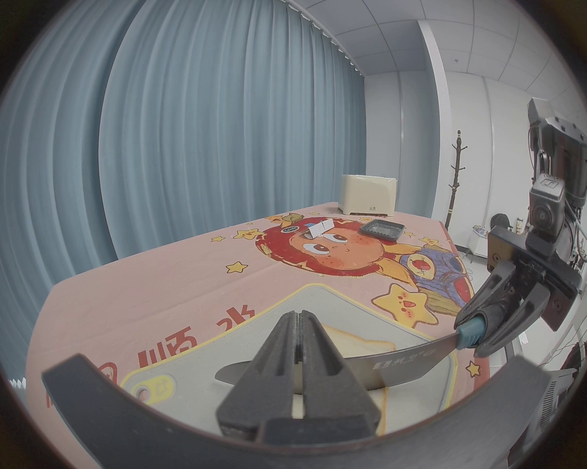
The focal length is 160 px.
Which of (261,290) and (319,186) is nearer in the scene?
(261,290)

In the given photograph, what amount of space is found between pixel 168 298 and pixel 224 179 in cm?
86.3

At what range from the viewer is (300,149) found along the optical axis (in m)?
1.279

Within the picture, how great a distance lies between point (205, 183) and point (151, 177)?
30.2 cm

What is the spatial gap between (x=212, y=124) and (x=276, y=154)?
52.7 centimetres

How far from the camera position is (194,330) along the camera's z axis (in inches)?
5.22

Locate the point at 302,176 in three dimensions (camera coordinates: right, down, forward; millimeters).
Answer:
(89, -502, 1382)

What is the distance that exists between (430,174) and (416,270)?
2.552 meters

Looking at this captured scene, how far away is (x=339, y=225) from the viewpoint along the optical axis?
1.594 feet

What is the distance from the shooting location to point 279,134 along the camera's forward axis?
3.594 feet

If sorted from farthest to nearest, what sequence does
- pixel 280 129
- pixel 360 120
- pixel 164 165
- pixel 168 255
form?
pixel 360 120, pixel 280 129, pixel 164 165, pixel 168 255

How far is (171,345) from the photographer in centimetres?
11.0

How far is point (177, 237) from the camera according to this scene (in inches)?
30.92

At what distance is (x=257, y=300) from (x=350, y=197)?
1.770 feet

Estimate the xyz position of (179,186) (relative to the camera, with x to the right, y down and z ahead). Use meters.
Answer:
(-0.601, -0.245, 0.716)

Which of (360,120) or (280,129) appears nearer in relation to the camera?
(280,129)

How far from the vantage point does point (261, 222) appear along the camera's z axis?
512 millimetres

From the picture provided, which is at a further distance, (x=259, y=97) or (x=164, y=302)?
(x=259, y=97)

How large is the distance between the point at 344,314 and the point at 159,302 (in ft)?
0.777

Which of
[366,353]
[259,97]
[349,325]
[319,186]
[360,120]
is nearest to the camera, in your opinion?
[366,353]

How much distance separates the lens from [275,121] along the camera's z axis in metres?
1.038

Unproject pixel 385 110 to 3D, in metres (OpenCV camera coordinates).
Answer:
(1.485, -1.951, 1.897)

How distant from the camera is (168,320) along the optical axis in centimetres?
13.8
